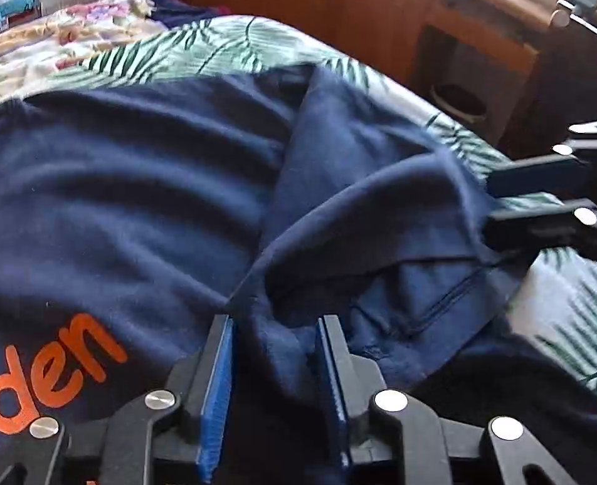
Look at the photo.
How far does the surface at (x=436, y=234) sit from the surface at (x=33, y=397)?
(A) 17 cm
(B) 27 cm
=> A
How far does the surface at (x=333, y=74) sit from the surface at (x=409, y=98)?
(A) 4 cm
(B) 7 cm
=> B
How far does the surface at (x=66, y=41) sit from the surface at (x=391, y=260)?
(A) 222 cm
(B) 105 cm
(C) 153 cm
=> B
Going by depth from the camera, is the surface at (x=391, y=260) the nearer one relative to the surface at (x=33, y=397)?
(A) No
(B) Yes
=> A
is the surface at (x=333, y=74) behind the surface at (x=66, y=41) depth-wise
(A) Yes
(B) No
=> B
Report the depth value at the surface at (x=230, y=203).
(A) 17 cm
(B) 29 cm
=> A
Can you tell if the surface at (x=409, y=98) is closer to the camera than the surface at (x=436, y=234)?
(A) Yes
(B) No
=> B
